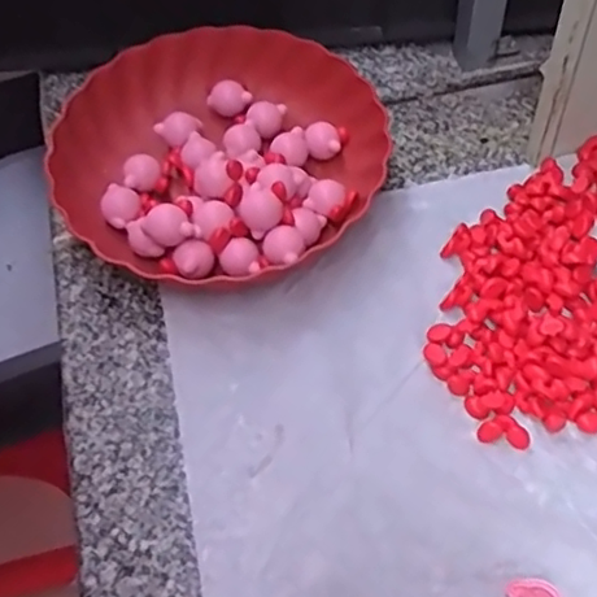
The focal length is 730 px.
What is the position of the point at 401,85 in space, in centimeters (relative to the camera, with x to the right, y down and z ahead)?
(9.2, -18.9, 64.2)

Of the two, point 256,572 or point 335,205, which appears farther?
point 335,205

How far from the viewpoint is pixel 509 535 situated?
1.382 feet

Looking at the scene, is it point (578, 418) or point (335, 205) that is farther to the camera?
point (335, 205)

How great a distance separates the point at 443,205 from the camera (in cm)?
56.2

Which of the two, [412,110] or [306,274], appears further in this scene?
[412,110]

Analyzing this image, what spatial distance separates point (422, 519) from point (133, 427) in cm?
19.1

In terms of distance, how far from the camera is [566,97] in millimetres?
511

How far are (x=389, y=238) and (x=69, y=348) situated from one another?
239mm

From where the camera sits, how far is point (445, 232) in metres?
0.546

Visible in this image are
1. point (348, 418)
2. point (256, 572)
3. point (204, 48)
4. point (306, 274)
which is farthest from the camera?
point (204, 48)

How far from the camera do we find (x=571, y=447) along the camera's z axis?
44.7cm

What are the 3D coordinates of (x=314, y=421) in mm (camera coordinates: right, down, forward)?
(11, 78, 467)

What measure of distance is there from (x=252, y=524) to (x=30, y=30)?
444 millimetres

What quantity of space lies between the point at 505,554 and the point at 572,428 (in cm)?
9.4

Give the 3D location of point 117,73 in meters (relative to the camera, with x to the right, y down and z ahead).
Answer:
(-0.146, -0.184, 0.609)

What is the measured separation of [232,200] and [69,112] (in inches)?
6.15

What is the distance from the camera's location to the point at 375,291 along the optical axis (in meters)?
0.521

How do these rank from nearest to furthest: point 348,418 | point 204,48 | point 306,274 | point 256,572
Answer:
point 256,572 < point 348,418 < point 306,274 < point 204,48

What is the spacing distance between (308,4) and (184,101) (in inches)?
5.84

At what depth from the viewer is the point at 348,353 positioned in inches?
19.38

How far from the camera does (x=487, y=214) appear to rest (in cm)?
54.5

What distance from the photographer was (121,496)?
0.453 meters
